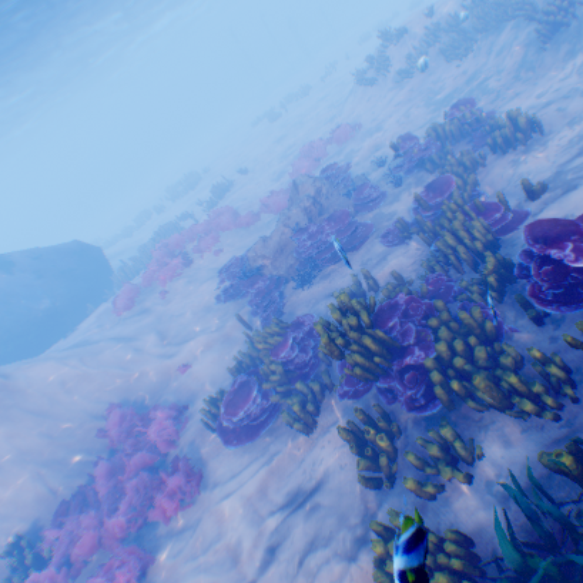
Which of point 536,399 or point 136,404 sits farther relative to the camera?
point 136,404

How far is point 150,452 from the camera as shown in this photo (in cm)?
1148

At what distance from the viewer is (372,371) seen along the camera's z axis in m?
7.19

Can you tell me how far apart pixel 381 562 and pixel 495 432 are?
6.94 ft

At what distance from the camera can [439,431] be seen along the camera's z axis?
6.51m

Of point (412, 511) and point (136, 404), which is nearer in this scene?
point (412, 511)

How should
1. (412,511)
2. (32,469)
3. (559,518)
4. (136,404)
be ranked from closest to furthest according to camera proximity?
1. (559,518)
2. (412,511)
3. (32,469)
4. (136,404)

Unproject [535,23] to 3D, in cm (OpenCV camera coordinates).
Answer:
(839, -921, 1446)

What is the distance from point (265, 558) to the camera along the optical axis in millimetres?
7590

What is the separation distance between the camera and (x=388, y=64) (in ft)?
71.2

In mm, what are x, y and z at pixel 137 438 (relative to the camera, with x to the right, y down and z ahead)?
(-3808, 3666, 12154)

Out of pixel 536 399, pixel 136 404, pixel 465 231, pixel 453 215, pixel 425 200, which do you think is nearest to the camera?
pixel 536 399

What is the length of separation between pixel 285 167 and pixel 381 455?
20.1 m

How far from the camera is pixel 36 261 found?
23391mm

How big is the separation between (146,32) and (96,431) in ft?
158

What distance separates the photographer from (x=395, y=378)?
7166 mm

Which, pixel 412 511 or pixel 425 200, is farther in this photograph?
pixel 425 200

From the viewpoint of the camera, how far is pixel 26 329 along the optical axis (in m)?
22.1

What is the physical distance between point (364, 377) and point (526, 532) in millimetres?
2882

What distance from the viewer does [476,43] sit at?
1747 centimetres

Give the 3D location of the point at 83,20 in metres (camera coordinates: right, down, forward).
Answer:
(-13.12, -17.37, 29.48)

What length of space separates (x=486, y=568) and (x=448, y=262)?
5599 mm

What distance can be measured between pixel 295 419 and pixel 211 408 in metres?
2.79
